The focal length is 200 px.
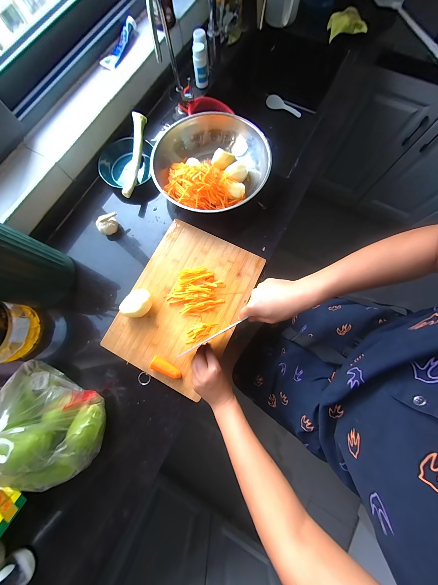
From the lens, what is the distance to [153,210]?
1.910ft

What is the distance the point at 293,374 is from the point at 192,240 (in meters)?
0.400

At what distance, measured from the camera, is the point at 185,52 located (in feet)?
2.303

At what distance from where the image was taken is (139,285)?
1.656 feet

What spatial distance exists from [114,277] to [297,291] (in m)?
0.471

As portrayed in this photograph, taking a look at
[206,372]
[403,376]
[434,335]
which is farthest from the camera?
[206,372]

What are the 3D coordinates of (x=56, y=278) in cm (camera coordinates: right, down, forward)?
(-38.1, -3.3, 46.9)

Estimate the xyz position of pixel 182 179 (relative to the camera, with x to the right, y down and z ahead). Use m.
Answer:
(-0.096, -0.297, 0.526)

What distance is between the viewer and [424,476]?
173mm

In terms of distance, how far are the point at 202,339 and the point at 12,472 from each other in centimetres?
38.6

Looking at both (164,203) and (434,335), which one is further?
(164,203)

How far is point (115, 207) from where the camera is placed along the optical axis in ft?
1.938

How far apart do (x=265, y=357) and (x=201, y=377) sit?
0.274 m

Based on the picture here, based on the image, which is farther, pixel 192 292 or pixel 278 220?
pixel 278 220

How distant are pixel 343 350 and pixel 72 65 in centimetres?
100.2

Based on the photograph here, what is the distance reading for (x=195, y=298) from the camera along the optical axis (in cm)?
47.9

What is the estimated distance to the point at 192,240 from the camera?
0.532 m

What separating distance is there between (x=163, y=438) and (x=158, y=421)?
0.035 m

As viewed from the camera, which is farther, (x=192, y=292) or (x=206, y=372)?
(x=192, y=292)

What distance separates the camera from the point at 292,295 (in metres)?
0.334

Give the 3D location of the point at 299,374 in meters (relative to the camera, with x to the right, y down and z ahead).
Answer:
(0.162, 0.166, 0.404)

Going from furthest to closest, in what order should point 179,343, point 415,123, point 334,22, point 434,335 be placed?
point 415,123 → point 334,22 → point 179,343 → point 434,335

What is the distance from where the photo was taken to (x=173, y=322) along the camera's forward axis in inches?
19.04
